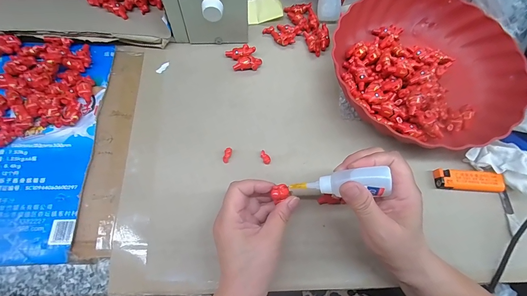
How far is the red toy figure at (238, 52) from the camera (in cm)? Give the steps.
Edges: (227, 57), (254, 46)
True size ≈ 4.1 cm
Size in pixels = √((254 - 227)² + (57 - 46)²) = 29 px
Focal length ≈ 270 px
Depth = focal length · true size / size in pixels = 270 · 4.1 / 29 = 38.2 cm
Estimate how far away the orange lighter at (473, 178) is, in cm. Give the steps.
Edges: (433, 177), (505, 182)
True size ≈ 8.8 cm
Size in pixels = √((505 - 433)² + (182 - 177)²) = 72 px
Depth = focal length · true size / size in pixels = 270 · 8.8 / 72 = 33.0 cm
